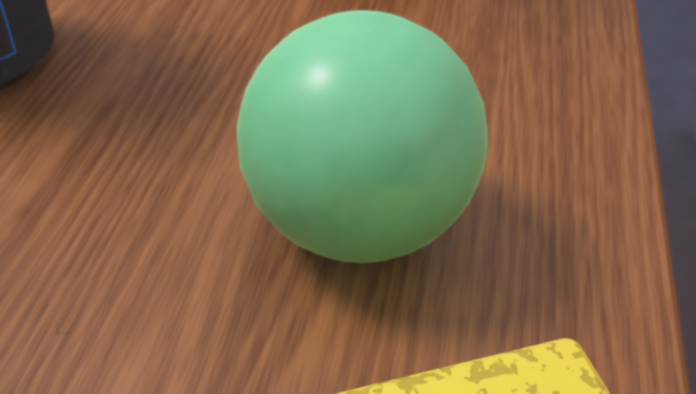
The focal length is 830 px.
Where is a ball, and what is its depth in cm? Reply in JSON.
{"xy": [362, 136], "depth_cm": 18.9}
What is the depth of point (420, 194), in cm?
19.6
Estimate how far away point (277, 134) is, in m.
0.196
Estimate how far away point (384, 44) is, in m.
0.196
